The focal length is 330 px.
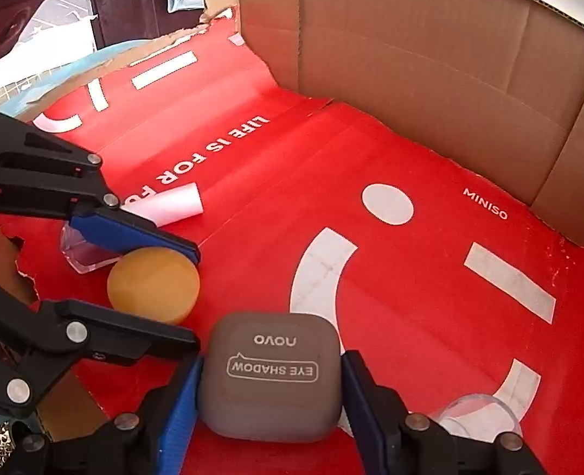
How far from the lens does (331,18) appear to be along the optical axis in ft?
0.687

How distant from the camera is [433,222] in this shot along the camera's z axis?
0.181m

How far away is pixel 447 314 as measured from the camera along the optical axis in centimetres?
14.3

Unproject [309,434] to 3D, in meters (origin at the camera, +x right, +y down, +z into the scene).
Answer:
(0.006, 0.061, 0.091)

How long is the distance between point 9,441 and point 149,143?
0.200 meters

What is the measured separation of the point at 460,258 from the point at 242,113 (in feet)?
0.622

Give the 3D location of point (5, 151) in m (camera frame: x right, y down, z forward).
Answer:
(-0.117, -0.041, 0.097)

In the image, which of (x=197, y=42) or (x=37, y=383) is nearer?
(x=37, y=383)

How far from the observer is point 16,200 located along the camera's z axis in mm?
99

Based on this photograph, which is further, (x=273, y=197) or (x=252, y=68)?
(x=252, y=68)

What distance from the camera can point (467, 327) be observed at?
0.139 meters

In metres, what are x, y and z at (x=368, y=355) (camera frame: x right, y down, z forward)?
(0.032, 0.048, 0.128)

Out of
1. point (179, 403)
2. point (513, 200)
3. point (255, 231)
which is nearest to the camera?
point (179, 403)

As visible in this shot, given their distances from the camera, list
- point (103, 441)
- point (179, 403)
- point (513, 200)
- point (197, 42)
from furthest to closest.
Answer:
point (197, 42) → point (513, 200) → point (179, 403) → point (103, 441)

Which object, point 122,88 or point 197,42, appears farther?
point 197,42

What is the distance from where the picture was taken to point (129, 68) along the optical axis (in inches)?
8.11

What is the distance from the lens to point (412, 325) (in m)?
0.139

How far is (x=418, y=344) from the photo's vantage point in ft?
0.434

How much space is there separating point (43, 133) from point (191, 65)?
0.510 feet

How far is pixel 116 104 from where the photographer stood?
0.209 metres

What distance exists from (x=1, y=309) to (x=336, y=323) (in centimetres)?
12.5

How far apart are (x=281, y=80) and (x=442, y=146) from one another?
15.0 cm

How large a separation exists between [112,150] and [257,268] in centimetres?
13.8
